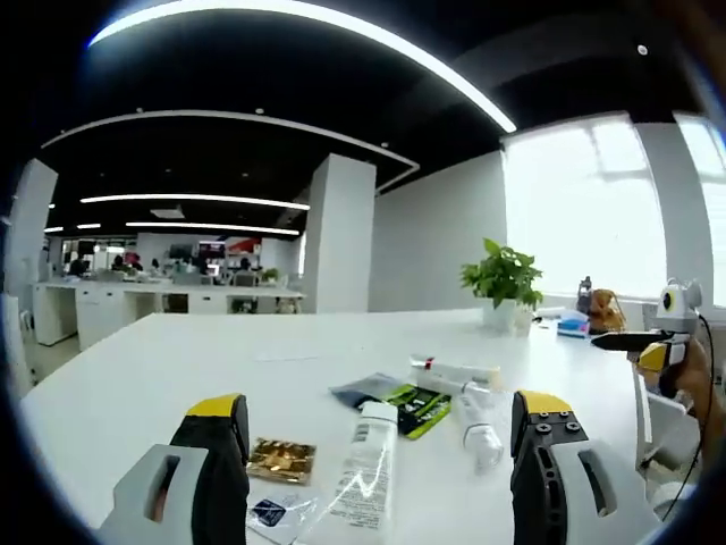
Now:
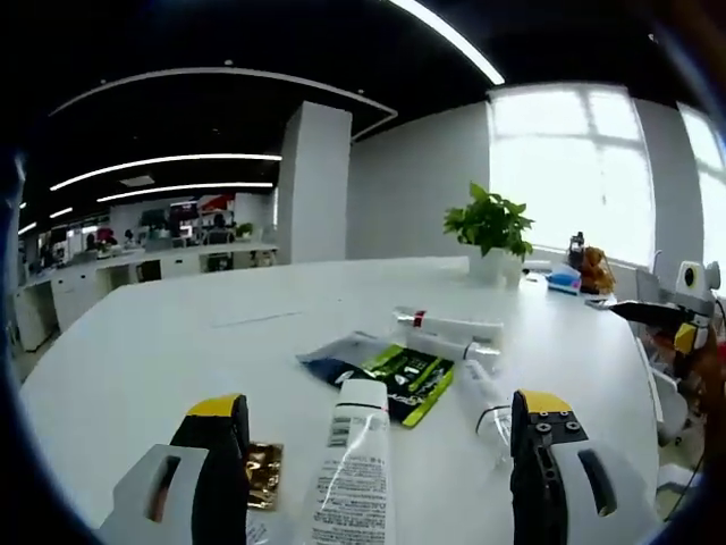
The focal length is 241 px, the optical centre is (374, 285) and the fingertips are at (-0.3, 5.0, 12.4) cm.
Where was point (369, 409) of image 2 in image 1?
[382, 421]
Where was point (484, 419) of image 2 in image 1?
[469, 433]
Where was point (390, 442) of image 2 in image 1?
[398, 446]
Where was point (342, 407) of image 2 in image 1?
[361, 419]
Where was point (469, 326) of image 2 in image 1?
[470, 369]
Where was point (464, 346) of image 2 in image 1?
[462, 384]
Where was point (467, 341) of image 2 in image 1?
[467, 380]
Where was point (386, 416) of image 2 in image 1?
[395, 427]
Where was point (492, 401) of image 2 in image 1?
[477, 421]
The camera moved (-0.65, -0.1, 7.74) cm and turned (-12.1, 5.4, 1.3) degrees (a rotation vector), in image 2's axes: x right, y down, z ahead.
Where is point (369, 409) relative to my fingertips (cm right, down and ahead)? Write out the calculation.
Same point in image 1: (382, 421)
Lens distortion: too large to triangulate
Estimated depth ≈ 15.1 cm
Right of the camera ≈ -0.3 cm
Down from the camera ≈ 8.6 cm
Offset = (right, down, depth) - fingertips = (-0.3, 8.6, 15.1) - (-0.3, 5.0, 12.4) = (0.0, 3.6, 2.7) cm
Between the fingers? no
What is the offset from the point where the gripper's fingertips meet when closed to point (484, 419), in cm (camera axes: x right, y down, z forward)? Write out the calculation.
Same point in image 1: (469, 433)
Lens distortion: too large to triangulate
Estimated depth ≈ 14.4 cm
Right of the camera ≈ 8.2 cm
Down from the camera ≈ 9.9 cm
Offset = (right, down, depth) - fingertips = (8.2, 9.9, 14.4) - (-0.3, 5.0, 12.4) = (8.5, 4.9, 2.0) cm
Between the fingers? no
